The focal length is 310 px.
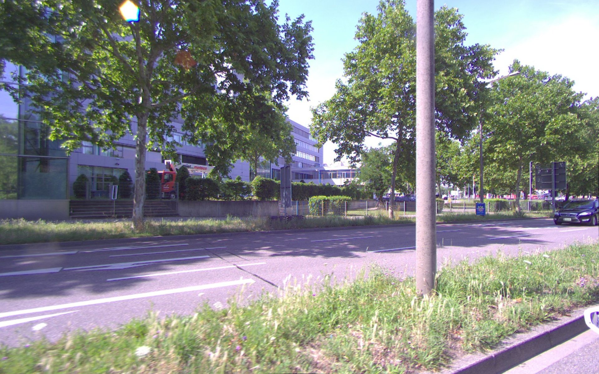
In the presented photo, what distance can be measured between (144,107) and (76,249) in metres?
5.79

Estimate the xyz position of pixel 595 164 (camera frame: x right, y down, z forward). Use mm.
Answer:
(37455, -3071, 39188)

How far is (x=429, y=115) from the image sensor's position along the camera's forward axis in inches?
142

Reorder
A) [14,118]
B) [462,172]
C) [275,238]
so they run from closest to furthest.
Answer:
[275,238] < [14,118] < [462,172]

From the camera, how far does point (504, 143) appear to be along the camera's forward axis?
25.5m

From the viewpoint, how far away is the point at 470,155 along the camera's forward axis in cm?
2835

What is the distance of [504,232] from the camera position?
42.3ft

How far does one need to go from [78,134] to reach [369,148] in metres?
32.0

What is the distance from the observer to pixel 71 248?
359 inches

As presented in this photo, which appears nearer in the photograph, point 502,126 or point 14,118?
point 14,118

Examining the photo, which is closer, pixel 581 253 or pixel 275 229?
pixel 581 253

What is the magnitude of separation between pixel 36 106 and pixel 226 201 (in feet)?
41.7

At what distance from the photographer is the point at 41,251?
8315mm

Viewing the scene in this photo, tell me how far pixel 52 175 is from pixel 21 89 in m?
9.23

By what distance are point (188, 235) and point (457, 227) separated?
1243 cm

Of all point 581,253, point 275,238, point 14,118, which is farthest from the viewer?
point 14,118

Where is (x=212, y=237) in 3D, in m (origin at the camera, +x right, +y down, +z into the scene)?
(-3.44, 1.77, 11.83)

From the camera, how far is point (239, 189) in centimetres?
2438

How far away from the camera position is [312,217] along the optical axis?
15778mm

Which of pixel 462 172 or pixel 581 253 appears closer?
pixel 581 253

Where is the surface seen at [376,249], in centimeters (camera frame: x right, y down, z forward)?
(205, 161, 851)

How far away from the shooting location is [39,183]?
18.1m

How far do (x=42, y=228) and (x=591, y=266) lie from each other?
1640cm
